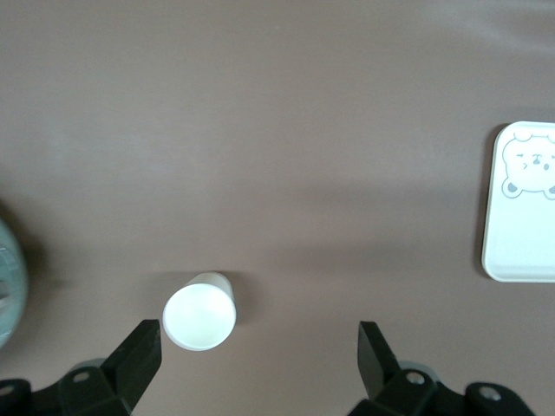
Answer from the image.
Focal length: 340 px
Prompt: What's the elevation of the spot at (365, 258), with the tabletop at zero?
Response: It's 0mm up.

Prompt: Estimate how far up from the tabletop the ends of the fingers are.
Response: The drop is 287mm.

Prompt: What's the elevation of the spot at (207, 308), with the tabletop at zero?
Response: Its height is 84mm.

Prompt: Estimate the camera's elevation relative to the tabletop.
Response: The camera is at 443mm.

